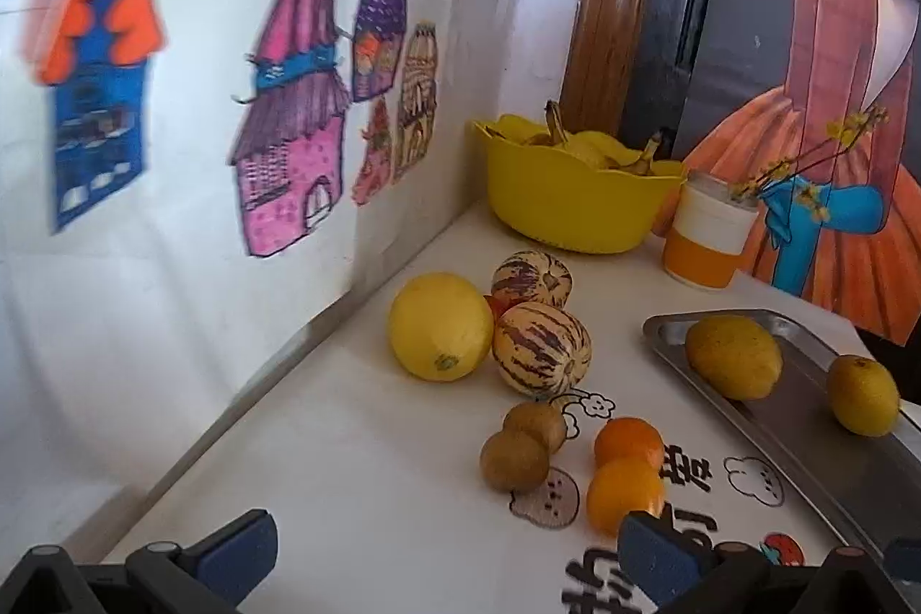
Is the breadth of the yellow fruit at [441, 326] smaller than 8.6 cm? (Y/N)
Y

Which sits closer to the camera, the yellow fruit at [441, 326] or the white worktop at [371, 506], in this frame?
the white worktop

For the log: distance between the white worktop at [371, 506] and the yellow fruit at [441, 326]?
9.7 cm

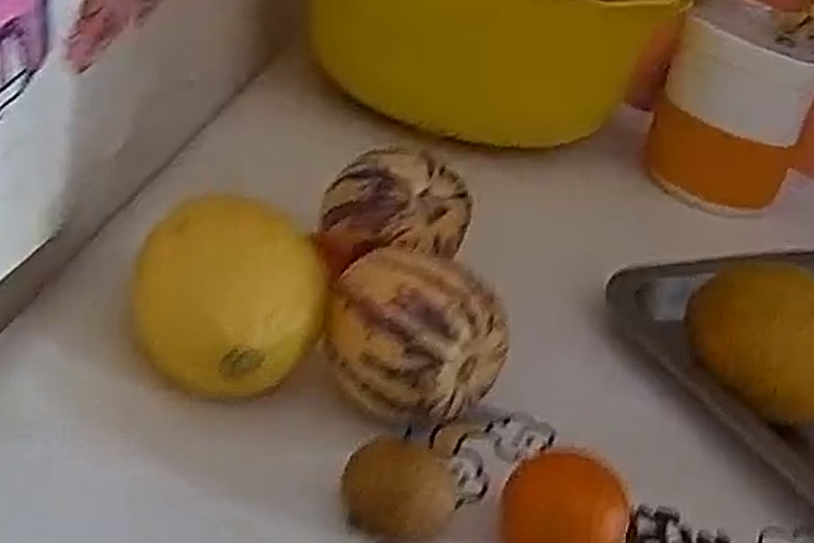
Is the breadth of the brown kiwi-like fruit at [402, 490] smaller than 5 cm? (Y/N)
Y

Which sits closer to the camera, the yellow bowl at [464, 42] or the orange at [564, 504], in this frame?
the orange

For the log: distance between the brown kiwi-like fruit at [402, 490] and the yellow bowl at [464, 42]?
26.9 cm

